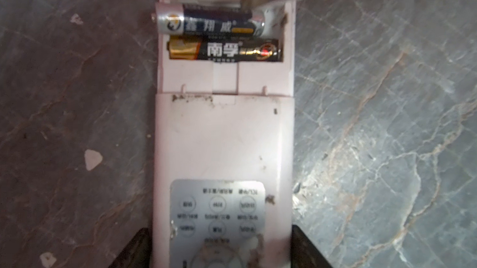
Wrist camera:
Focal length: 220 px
The remote control seen at <223, 139> is at a depth of three inches.
For the TCP to aim directly at the remote control seen at <223, 139>, the required in-plane correction is zero inches to the right and two inches up.
